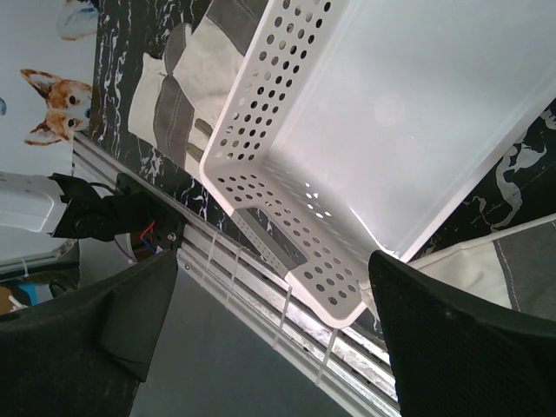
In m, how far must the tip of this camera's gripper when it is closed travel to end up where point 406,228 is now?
0.193

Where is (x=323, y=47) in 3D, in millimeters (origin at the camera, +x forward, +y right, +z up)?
(333, 44, 162)

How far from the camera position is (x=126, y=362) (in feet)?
0.324

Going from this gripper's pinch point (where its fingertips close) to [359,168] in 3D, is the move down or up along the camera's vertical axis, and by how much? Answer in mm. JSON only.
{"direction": "up", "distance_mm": 61}

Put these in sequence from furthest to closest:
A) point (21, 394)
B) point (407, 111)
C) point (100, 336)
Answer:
point (407, 111), point (100, 336), point (21, 394)

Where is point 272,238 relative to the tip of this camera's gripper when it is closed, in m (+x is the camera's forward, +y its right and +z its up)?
(0.168, -0.003, -0.005)

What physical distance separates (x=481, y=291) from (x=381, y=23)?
0.236 metres

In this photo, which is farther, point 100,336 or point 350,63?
point 350,63

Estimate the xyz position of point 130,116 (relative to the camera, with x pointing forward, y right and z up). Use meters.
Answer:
(0.558, -0.244, 0.157)

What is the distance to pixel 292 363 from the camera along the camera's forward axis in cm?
40.5

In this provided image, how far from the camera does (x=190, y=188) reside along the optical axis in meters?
0.495

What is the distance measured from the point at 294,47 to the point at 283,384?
37.9cm

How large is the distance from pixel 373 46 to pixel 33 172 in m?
0.721

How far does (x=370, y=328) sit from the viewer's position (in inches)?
13.26

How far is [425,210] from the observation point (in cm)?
29.2

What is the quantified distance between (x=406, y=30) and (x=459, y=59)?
52 millimetres

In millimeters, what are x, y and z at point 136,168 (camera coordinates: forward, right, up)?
(586, -245, 75)

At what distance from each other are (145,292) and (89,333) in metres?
0.034

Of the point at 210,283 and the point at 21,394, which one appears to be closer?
the point at 21,394

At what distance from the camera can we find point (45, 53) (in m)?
0.635

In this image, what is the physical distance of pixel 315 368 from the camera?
384 mm

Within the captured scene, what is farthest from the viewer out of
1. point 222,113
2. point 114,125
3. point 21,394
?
point 114,125

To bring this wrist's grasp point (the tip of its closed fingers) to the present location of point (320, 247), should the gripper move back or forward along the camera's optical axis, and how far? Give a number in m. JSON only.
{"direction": "forward", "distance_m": 0.184}

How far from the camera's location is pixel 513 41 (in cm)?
24.1

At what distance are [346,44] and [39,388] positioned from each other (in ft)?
1.114

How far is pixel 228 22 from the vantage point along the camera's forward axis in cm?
41.3
